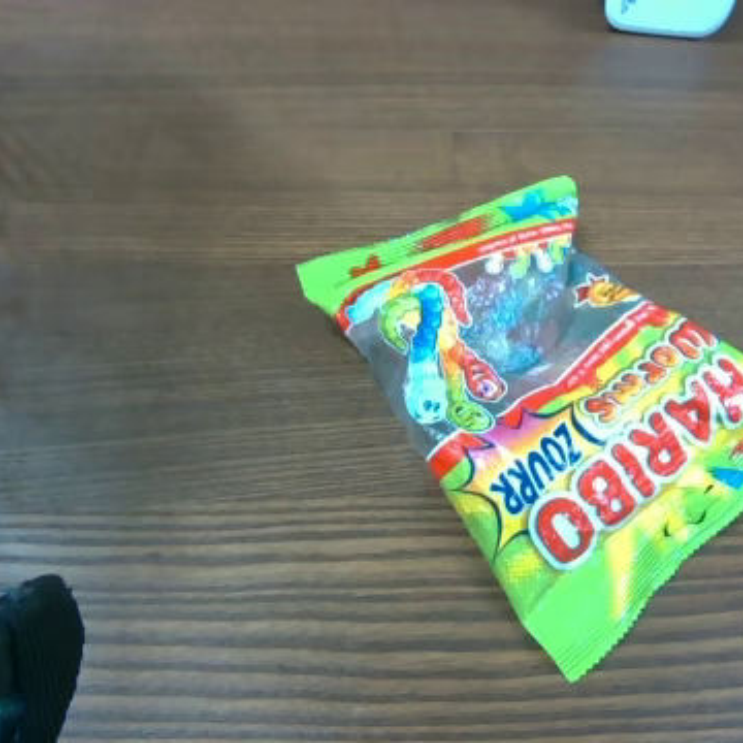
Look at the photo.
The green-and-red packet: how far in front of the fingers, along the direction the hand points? 135 mm.
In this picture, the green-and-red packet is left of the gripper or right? Right.
